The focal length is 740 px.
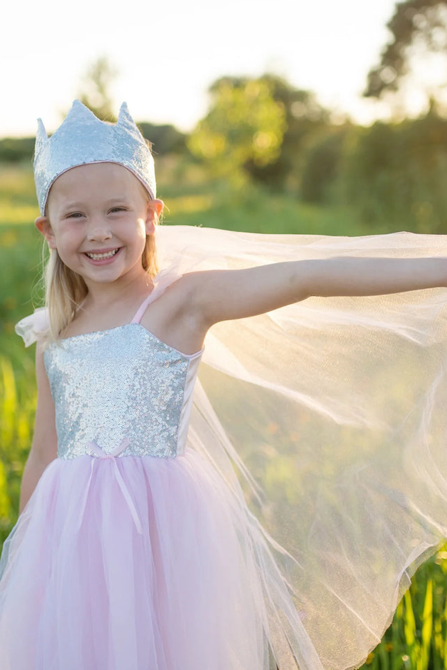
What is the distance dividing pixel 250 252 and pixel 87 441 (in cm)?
68

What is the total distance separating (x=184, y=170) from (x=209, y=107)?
320 centimetres

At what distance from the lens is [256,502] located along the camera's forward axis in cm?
212

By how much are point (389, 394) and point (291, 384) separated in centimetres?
28

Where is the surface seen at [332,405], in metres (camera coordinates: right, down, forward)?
(0.31, 0.20, 2.10)

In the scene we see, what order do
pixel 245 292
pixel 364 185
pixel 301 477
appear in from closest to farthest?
pixel 245 292, pixel 301 477, pixel 364 185

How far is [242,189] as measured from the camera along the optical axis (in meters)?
22.0

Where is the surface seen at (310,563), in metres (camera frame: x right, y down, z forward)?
(0.24, 0.63, 2.01)

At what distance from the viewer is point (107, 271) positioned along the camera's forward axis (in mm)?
1823

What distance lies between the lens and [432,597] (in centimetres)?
244

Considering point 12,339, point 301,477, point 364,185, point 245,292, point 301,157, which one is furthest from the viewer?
point 301,157

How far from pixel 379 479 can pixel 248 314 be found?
26.0 inches

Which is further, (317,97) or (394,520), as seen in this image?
(317,97)

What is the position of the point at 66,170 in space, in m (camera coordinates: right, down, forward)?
(-0.38, -0.40, 1.80)

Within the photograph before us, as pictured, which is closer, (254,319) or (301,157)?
(254,319)

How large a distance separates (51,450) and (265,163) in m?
33.7

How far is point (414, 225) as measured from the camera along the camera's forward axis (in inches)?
507

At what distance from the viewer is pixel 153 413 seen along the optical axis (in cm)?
178

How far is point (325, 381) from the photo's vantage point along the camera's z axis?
2.11 m

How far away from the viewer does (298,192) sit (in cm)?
2690

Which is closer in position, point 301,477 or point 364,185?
point 301,477

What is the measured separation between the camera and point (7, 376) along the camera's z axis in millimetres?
4542

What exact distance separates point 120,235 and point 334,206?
55.4 ft
